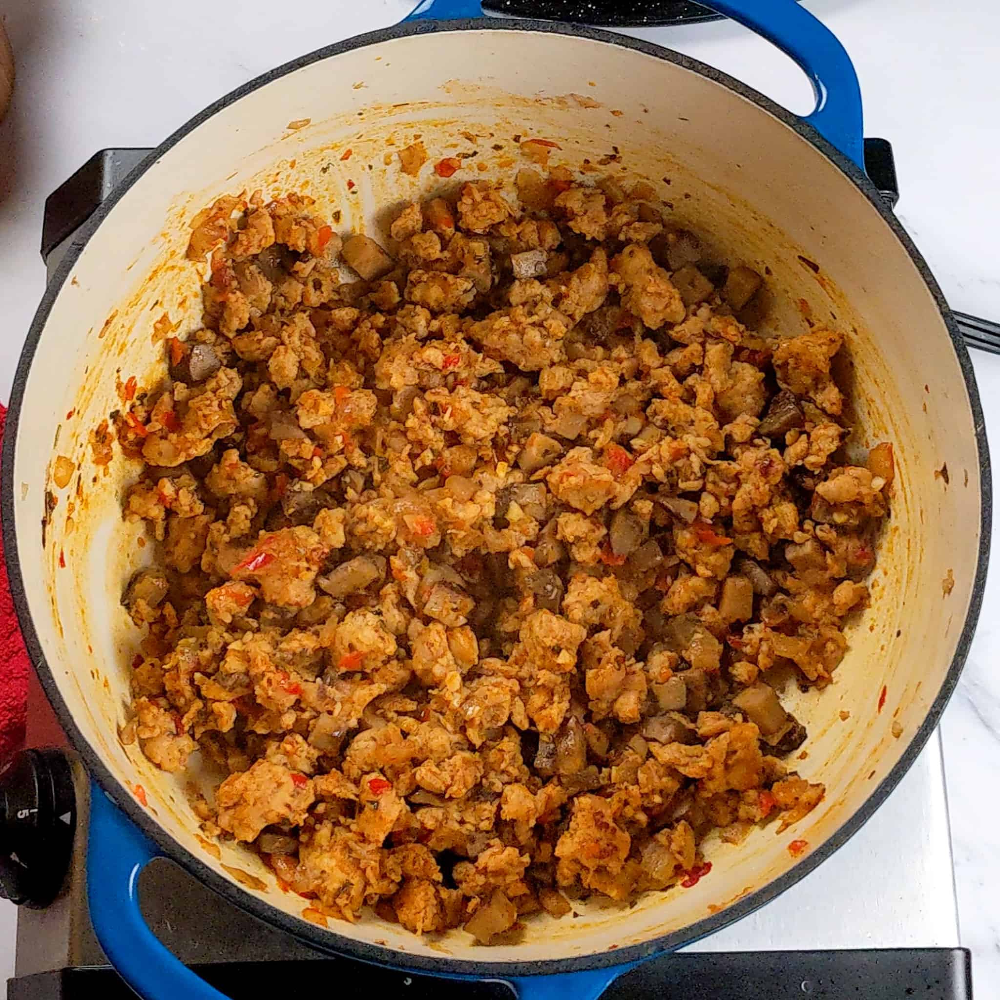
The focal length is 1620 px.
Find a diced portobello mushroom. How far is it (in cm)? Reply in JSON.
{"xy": [353, 575], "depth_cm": 45.7}
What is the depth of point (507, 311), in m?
0.483
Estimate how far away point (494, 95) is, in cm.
45.5
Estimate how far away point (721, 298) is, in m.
0.489
